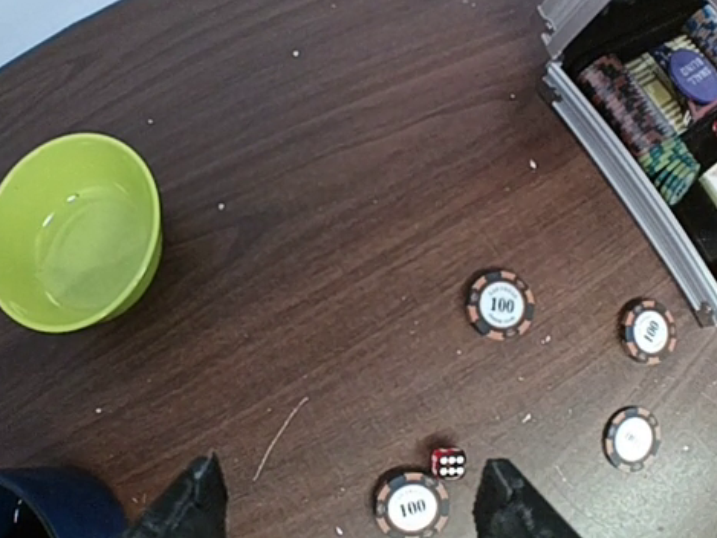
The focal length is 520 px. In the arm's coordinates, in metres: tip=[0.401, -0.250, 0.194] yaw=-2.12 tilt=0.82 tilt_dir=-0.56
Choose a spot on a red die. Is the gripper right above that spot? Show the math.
Red die: pixel (448, 463)
Spot straight below the gripper: (347, 448)
Offset right in the picture ≈ 0.055 m
Offset up in the picture ≈ -0.009 m
Picture right, in the arm's axes = (cos(yaw), sin(yaw)) = (cos(-2.12), sin(-2.12)) = (-0.522, -0.853)
Picture up, in the arm's axes = (-sin(yaw), cos(yaw)) = (0.853, -0.522)
Move = offset right * picture right + offset up * picture up = 0.055 * (-0.522, -0.853) + (-0.009) * (0.853, -0.522) = (-0.036, -0.042) m
Goal = tip + move = (0.401, -0.250) + (-0.036, -0.042) = (0.365, -0.292) m
Length of the move = sqrt((-0.036)^2 + (-0.042)^2) = 0.055 m
Lined up (within 0.02 m)? 0.055 >= 0.02, so no
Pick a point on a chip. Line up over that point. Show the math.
Chip: pixel (412, 502)
Spot straight below the gripper: (347, 448)
Offset right in the picture ≈ 0.034 m
Offset up in the picture ≈ -0.029 m
Picture right, in the arm's axes = (cos(yaw), sin(yaw)) = (cos(-2.12), sin(-2.12)) = (-0.522, -0.853)
Picture up, in the arm's axes = (-sin(yaw), cos(yaw)) = (0.853, -0.522)
Move = offset right * picture right + offset up * picture up = 0.034 * (-0.522, -0.853) + (-0.029) * (0.853, -0.522) = (-0.042, -0.014) m
Goal = tip + move = (0.401, -0.250) + (-0.042, -0.014) = (0.359, -0.264) m
Length of the move = sqrt((-0.042)^2 + (-0.014)^2) = 0.044 m
Already lined up (within 0.02 m)? 0.044 >= 0.02, so no
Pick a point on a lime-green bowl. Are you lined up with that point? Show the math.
Lime-green bowl: pixel (72, 231)
Spot straight below the gripper: (347, 448)
Offset right in the picture ≈ -0.169 m
Offset up in the picture ≈ 0.118 m
Picture right, in the arm's axes = (cos(yaw), sin(yaw)) = (cos(-2.12), sin(-2.12)) = (-0.522, -0.853)
Picture up, in the arm's axes = (-sin(yaw), cos(yaw)) = (0.853, -0.522)
Move = offset right * picture right + offset up * picture up = -0.169 * (-0.522, -0.853) + 0.118 * (0.853, -0.522) = (0.189, 0.083) m
Goal = tip + move = (0.401, -0.250) + (0.189, 0.083) = (0.590, -0.167) m
Length of the move = sqrt(0.189^2 + 0.083^2) = 0.206 m
Lined up (within 0.02 m)? 0.206 >= 0.02, so no
